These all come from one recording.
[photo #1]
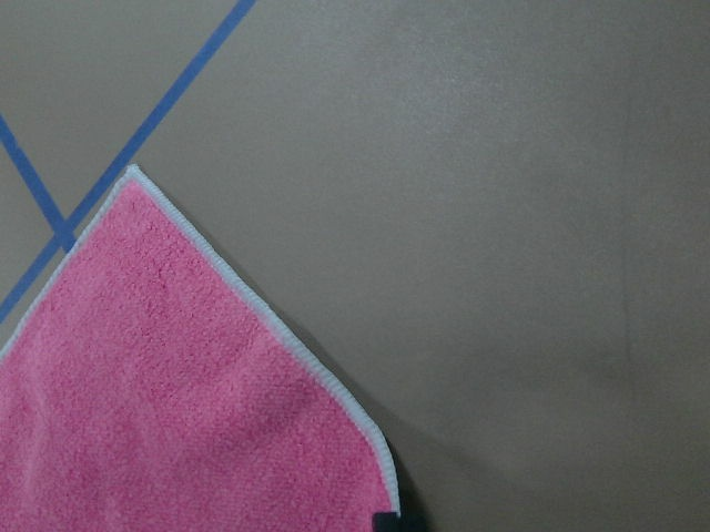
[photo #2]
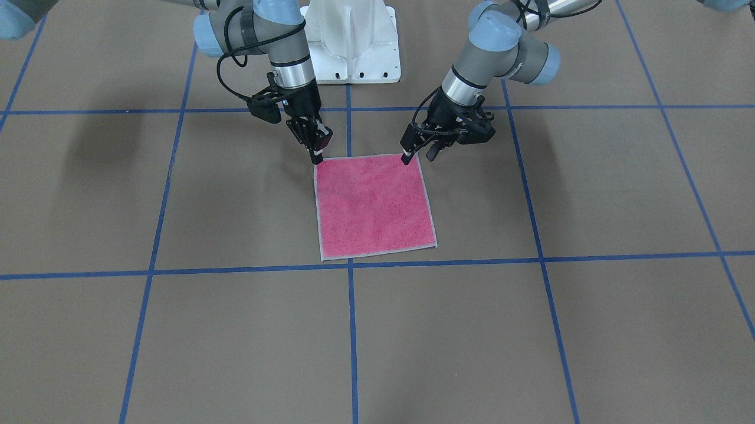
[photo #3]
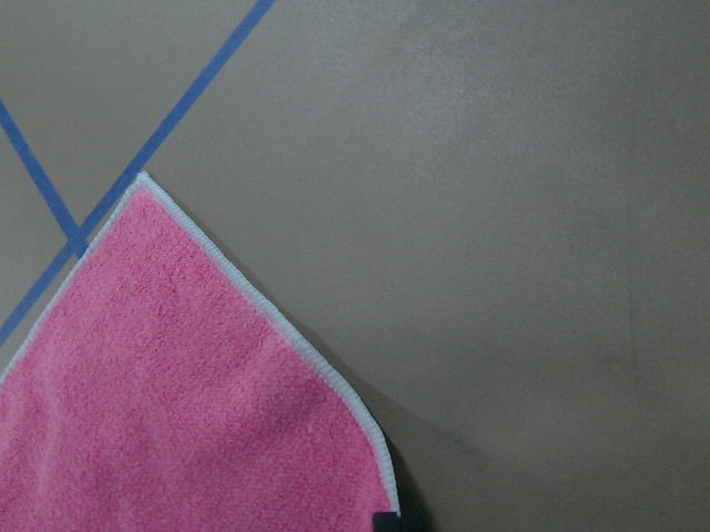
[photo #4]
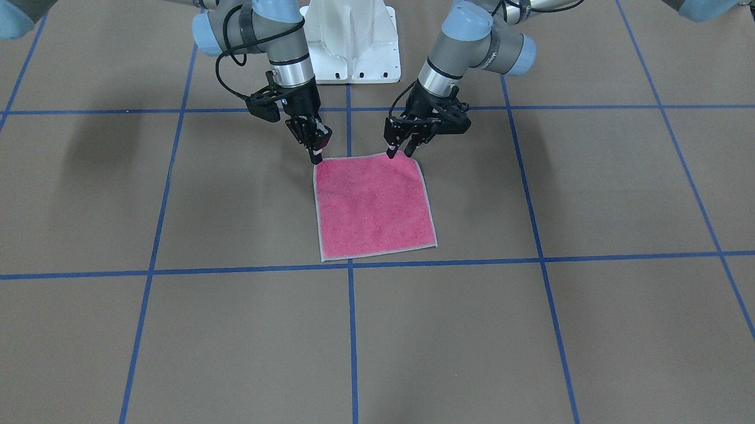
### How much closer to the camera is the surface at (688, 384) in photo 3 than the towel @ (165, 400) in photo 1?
0.071 metres

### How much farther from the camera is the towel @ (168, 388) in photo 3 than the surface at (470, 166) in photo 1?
0.040 metres

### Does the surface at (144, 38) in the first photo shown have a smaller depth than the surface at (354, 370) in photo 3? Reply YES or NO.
NO

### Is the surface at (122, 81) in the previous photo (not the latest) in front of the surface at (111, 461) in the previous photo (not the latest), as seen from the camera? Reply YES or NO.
NO

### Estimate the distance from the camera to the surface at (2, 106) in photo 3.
0.356 metres

